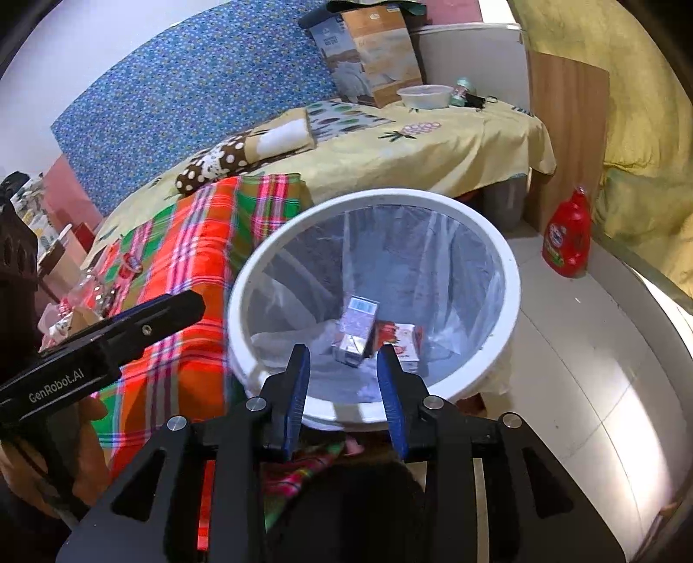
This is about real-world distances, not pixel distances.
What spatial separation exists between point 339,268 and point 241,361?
191mm

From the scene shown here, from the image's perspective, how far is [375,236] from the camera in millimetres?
313

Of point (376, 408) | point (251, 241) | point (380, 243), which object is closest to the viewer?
point (376, 408)

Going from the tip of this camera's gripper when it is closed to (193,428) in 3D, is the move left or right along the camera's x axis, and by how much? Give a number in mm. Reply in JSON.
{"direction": "left", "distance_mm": 47}

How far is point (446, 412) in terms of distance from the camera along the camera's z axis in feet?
0.234

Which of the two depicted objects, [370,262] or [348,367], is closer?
[348,367]

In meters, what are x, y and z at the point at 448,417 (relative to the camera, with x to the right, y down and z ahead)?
(0.033, 0.039, 0.069)

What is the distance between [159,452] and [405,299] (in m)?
0.314

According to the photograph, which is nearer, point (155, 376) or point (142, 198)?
point (155, 376)

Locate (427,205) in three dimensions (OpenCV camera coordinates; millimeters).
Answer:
(93, -87, 260)

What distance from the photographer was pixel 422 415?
0.242 ft

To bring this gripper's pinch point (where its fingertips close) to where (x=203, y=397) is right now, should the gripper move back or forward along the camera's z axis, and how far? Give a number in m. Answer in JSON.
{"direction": "forward", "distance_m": 0.043}

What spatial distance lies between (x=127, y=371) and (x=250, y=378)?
160 mm

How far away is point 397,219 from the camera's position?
29.1cm

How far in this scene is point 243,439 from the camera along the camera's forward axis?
0.202 feet

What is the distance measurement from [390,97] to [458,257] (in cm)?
108.2

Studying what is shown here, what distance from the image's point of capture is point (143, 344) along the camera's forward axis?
0.334ft

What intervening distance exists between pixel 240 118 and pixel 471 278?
1.457 meters

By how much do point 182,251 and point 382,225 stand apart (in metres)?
0.257

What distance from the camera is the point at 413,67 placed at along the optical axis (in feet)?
2.897

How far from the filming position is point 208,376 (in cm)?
18.7

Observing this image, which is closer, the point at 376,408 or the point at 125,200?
the point at 376,408

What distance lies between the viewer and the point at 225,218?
0.379 meters

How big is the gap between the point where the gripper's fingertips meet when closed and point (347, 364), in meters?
0.182

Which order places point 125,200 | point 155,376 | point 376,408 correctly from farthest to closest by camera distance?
point 125,200 > point 155,376 > point 376,408

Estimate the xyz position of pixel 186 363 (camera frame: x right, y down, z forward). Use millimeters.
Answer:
(-125, 62, 188)

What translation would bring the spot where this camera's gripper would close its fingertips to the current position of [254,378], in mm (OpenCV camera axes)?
(-57, 24, 37)
